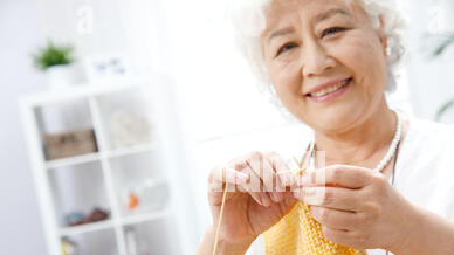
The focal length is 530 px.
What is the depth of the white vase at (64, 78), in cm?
298.6
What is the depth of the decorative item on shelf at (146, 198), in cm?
304.5
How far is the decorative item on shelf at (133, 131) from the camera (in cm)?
304.9
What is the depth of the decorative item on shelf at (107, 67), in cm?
304.5
